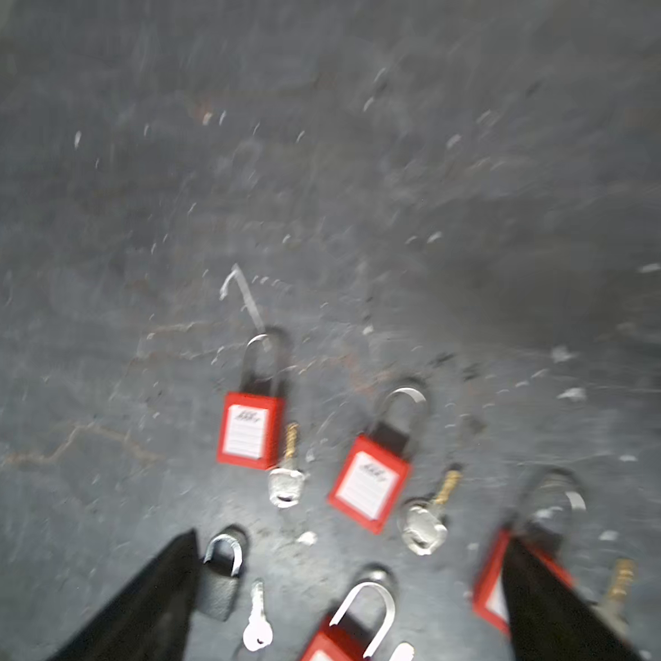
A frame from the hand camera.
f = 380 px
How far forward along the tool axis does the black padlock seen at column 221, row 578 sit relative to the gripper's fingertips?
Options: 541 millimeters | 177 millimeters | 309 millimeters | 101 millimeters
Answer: 101 millimeters
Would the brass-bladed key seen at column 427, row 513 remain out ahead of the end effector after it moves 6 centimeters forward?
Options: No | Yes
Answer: Yes
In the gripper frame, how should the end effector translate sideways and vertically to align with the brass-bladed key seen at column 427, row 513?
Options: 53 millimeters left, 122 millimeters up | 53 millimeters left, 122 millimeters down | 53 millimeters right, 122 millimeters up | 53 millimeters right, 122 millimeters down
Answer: 53 millimeters right, 122 millimeters down
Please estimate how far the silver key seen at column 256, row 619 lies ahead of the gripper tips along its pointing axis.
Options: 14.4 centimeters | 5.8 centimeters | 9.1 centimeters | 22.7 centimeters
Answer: 9.1 centimeters
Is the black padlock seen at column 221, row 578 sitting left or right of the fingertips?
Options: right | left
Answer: left
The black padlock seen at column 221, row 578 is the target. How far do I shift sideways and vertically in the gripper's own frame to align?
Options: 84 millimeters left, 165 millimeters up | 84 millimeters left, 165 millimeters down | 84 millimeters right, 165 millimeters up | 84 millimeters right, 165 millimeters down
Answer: 84 millimeters left, 165 millimeters down
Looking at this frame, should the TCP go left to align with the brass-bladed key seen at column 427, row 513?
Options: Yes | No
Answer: No
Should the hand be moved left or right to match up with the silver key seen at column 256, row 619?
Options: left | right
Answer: left
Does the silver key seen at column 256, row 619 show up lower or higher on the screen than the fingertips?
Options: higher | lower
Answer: lower
